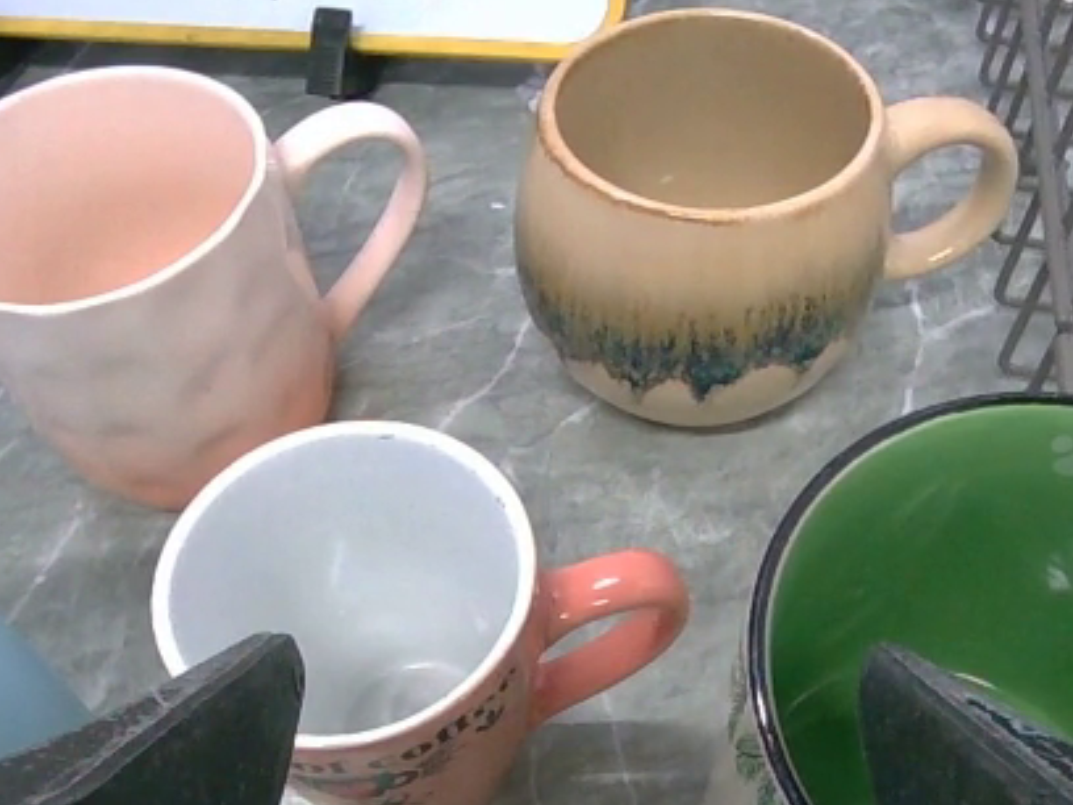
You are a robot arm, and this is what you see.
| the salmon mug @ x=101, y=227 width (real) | 113 millimeters |
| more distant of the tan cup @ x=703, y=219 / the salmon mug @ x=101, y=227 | The salmon mug |
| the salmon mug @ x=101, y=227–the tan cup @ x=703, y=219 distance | 174 millimeters |
